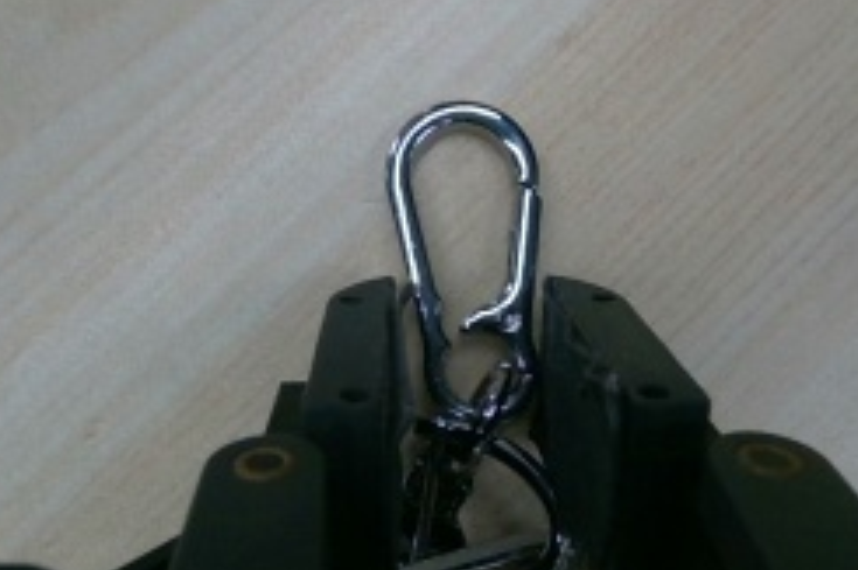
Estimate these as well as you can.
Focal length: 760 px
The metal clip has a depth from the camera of 9 centimeters.
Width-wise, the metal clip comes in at 2 centimeters.
